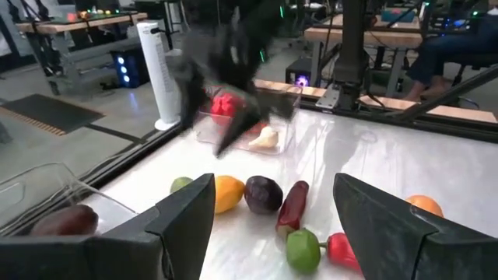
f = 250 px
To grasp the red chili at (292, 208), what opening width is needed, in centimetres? 3.5 cm
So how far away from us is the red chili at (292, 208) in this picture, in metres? 0.386 m
